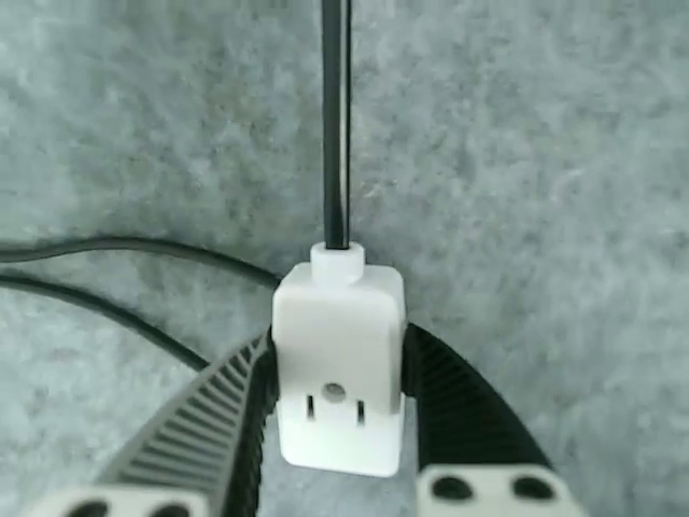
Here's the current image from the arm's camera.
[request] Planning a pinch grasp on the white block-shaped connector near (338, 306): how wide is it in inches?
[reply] 1.1 in
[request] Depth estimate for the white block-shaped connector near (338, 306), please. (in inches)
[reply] 4.2 in
